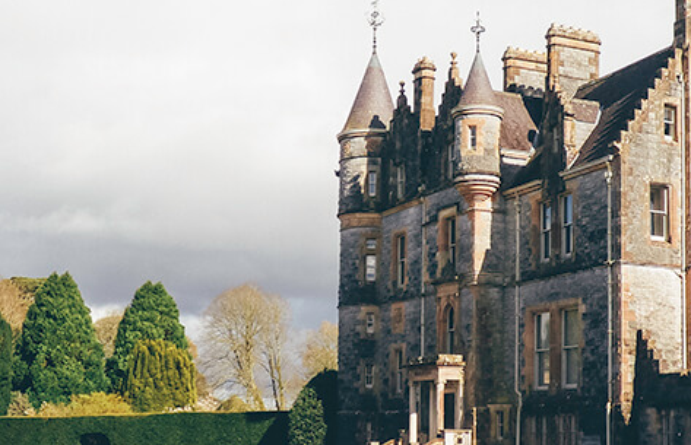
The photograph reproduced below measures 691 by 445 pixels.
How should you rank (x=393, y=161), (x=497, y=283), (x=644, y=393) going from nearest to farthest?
(x=644, y=393)
(x=497, y=283)
(x=393, y=161)

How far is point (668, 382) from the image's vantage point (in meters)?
34.1

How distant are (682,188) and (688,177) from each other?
0.41 meters

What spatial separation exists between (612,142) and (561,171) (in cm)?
283

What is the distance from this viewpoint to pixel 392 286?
159ft

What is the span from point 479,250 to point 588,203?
16.4ft

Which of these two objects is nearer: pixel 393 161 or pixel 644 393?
pixel 644 393

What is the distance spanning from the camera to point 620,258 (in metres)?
35.9

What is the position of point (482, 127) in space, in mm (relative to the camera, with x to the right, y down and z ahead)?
(4894, -3377, 42120)

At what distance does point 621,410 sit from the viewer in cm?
3537

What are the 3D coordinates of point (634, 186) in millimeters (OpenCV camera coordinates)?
(9016, -1147, 36512)

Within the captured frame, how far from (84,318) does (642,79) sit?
43.8m

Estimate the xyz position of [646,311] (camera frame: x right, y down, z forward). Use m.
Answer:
(9.31, 2.75, 36.09)

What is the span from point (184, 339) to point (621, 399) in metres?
47.7

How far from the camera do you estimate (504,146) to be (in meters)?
43.2

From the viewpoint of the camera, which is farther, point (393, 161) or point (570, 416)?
point (393, 161)

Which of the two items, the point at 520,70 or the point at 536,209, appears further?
the point at 520,70

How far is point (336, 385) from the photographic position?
50143 millimetres

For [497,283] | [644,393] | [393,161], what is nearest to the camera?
[644,393]

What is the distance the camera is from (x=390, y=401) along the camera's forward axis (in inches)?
1858

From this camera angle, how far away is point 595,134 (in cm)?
4050

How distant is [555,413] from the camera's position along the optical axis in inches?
1512

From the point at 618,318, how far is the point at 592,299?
148 cm
